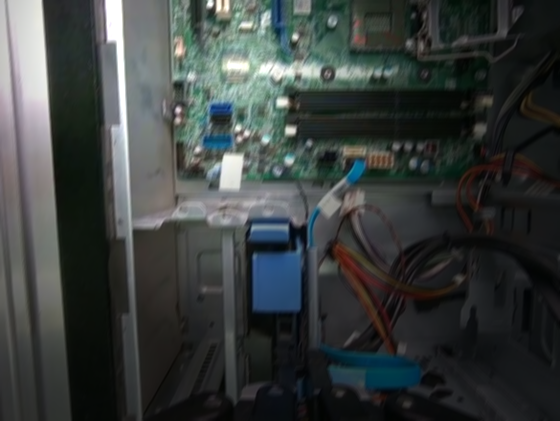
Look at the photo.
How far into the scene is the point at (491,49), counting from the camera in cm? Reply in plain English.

In camera coordinates, the point at (491,49) has a depth of 28.2 cm.

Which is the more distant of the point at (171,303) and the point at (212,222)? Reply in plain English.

Of the point at (171,303) and the point at (212,222), the one sitting further away is the point at (171,303).

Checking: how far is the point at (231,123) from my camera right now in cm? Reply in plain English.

The point at (231,123) sits 29.6 cm from the camera.

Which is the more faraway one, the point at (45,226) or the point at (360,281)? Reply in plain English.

Comparing the point at (45,226) with the point at (360,281), the object at greater depth is the point at (360,281).

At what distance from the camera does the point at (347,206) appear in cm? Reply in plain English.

The distance between the camera and the point at (347,206) comes out to 30.5 cm.

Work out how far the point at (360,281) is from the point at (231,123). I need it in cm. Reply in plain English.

The actual distance between the point at (360,281) and the point at (231,123) is close to 15.3 cm.

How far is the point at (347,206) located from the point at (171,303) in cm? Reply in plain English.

The distance of the point at (347,206) from the point at (171,303) is about 16.0 cm.

